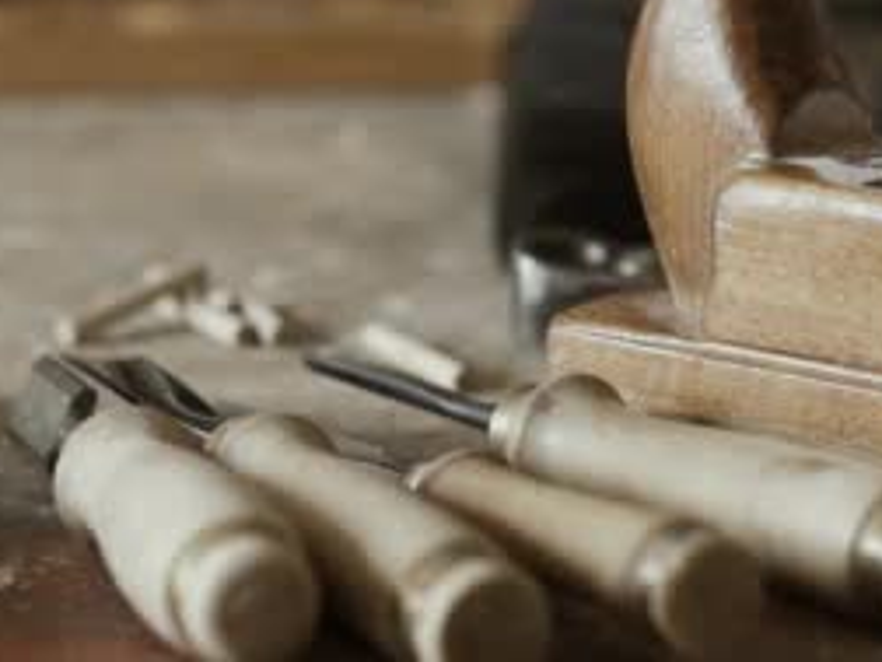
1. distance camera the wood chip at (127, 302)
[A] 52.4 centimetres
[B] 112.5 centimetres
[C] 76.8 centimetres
[B]
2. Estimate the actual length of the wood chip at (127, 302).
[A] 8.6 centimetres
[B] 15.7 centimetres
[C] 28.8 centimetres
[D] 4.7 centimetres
[D]
